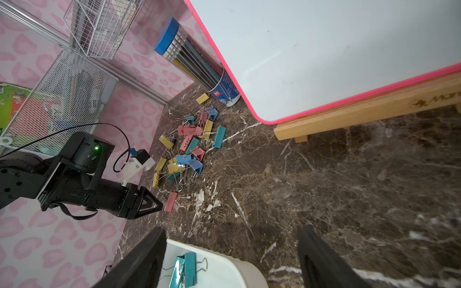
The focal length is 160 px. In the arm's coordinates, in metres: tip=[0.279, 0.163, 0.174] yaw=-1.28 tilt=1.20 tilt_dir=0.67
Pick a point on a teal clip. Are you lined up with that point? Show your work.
Teal clip: pixel (218, 139)
Spot straight below the gripper: (321, 248)
Offset right in the image: about -0.169 m
Offset up in the image: about 0.218 m
Image right, in the arm's axes = (cos(yaw), sin(yaw)) = (cos(-1.28), sin(-1.28)) = (0.287, -0.958)
Image up, in the arm's axes = (-sin(yaw), cos(yaw)) = (0.958, 0.287)
Move = offset right * image right + offset up * image up = -0.169 * (0.287, -0.958) + 0.218 * (0.958, 0.287) = (0.160, 0.224) m
New position = tip + move = (0.279, 0.163) + (0.160, 0.224) = (0.439, 0.387) m
Distance to move = sqrt(0.160^2 + 0.224^2) = 0.275 m
Lined up (within 0.02 m)? 0.275 >= 0.02, so no
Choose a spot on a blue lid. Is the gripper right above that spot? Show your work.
Blue lid: pixel (170, 29)
Spot straight below the gripper: (321, 248)
Offset right in the image: about -0.096 m
Offset up in the image: about 0.307 m
Image right, in the arm's axes = (cos(yaw), sin(yaw)) = (cos(-1.28), sin(-1.28)) = (0.287, -0.958)
Image up, in the arm's axes = (-sin(yaw), cos(yaw)) = (0.958, 0.287)
Move = offset right * image right + offset up * image up = -0.096 * (0.287, -0.958) + 0.307 * (0.958, 0.287) = (0.267, 0.180) m
New position = tip + move = (0.279, 0.163) + (0.267, 0.180) = (0.546, 0.343) m
Distance to move = sqrt(0.267^2 + 0.180^2) = 0.322 m
Lined up (within 0.02 m)? 0.322 >= 0.02, so no
